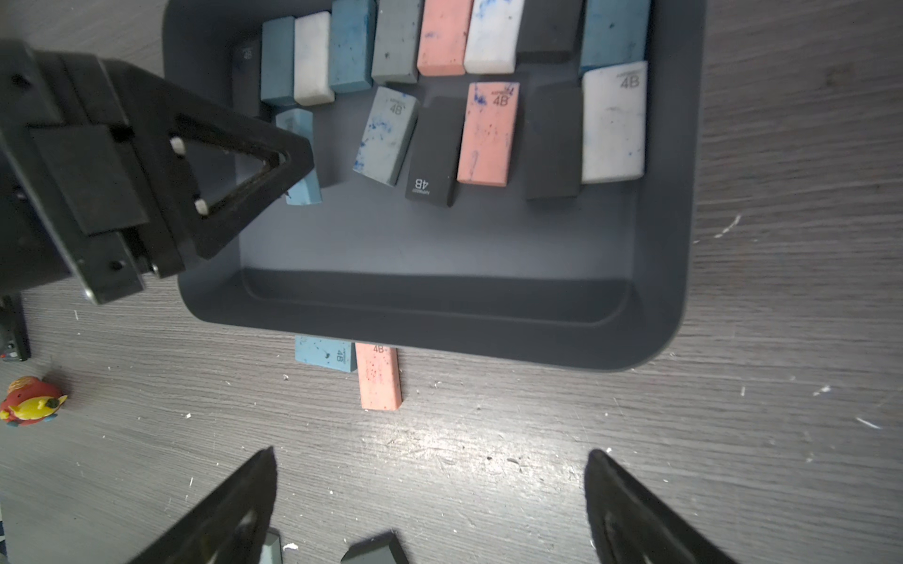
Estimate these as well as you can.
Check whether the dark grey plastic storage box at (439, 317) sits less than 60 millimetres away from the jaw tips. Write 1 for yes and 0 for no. 0
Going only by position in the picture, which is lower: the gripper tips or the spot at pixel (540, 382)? the gripper tips
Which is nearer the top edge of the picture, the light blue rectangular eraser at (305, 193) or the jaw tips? the light blue rectangular eraser at (305, 193)
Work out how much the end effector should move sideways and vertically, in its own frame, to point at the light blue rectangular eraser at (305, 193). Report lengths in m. 0.077 metres to the left, 0.050 metres up
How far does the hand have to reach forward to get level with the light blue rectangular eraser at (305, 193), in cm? 12.0 centimetres
